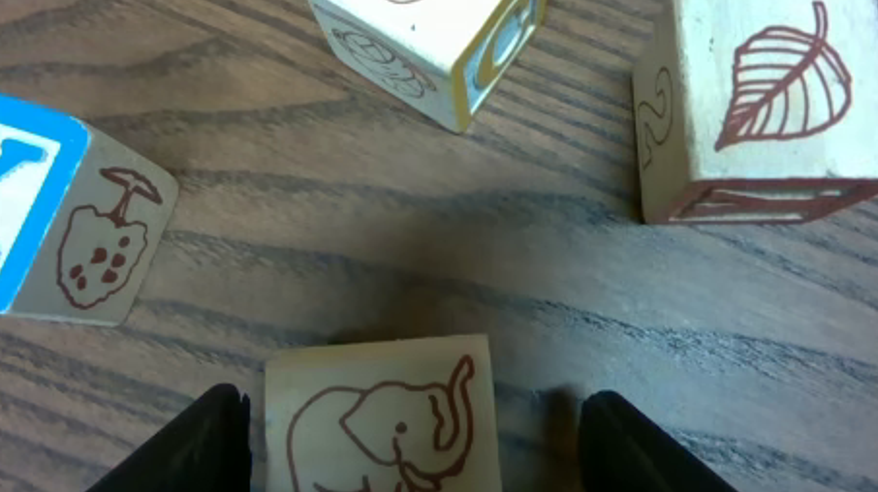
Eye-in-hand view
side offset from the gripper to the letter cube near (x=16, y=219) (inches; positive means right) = -2.4
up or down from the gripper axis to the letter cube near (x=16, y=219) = up
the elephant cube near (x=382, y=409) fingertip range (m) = 0.016
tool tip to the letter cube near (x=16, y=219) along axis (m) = 0.010
